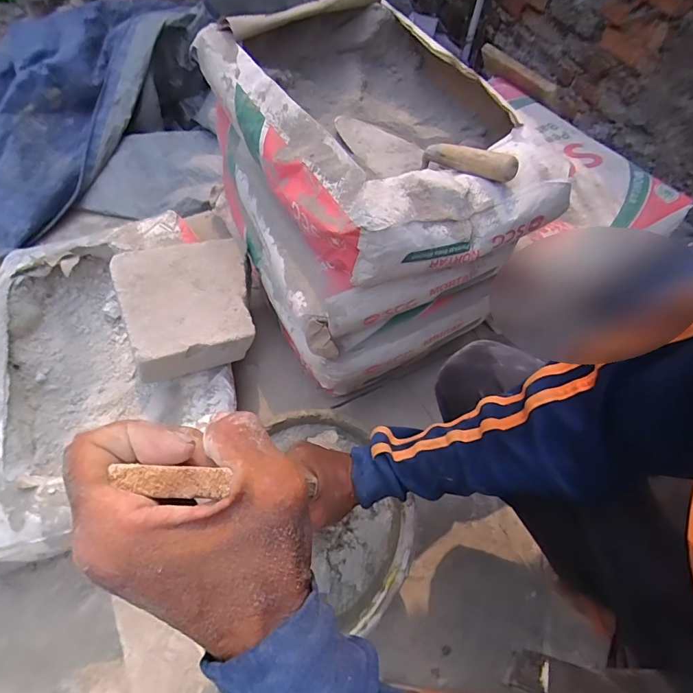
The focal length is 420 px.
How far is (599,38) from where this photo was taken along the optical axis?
1130mm

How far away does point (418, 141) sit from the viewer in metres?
0.699

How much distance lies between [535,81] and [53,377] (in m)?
1.190

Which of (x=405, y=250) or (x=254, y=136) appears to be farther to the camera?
(x=254, y=136)

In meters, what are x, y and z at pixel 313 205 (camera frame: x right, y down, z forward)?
(-0.042, -0.181, 0.535)

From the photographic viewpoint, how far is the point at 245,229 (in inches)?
30.87

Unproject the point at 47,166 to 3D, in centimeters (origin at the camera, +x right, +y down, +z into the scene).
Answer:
(-89.8, -54.2, 124.3)

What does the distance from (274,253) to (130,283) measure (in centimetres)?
24.0

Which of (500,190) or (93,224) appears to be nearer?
(500,190)

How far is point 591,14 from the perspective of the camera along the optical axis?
1.152m

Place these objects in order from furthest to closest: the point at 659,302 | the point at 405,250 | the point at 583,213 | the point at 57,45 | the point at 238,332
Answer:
the point at 57,45
the point at 659,302
the point at 583,213
the point at 238,332
the point at 405,250

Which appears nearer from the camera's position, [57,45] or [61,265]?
[61,265]

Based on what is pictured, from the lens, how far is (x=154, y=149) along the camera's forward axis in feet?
4.578

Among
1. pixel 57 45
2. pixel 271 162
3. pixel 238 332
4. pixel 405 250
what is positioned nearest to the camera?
pixel 405 250

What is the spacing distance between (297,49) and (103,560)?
846 millimetres

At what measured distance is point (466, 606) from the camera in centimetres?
67.6

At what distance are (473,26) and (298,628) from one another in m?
1.926

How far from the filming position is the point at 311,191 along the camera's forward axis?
0.544 meters

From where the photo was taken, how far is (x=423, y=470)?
1.379ft

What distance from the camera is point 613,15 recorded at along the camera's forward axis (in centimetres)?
106.5

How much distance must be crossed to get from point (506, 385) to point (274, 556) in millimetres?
365

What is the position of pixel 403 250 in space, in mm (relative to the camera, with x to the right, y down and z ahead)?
(69, -117, 509)

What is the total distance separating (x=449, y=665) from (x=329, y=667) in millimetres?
603
